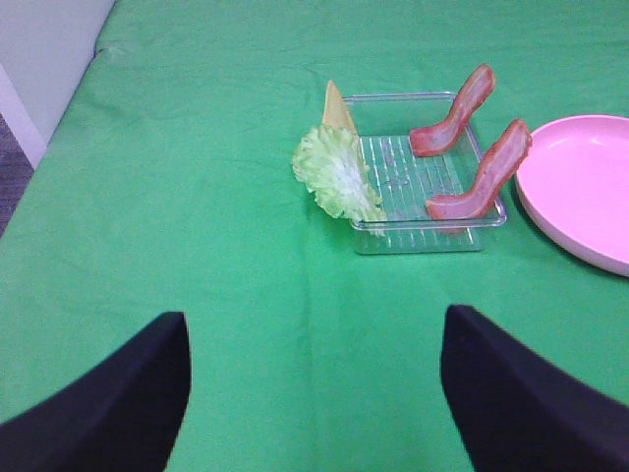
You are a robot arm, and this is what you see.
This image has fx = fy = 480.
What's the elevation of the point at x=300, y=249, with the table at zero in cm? 0.0
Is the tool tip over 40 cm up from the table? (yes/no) No
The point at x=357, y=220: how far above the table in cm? 5.2
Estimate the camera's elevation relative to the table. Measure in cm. 36.1
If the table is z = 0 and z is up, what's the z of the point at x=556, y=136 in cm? 2.1
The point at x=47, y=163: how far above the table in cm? 0.0
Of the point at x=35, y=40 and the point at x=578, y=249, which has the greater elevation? point at x=35, y=40
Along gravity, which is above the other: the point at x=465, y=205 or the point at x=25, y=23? point at x=25, y=23
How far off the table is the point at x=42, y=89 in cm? 4.0
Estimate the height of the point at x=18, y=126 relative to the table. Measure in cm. 2.9
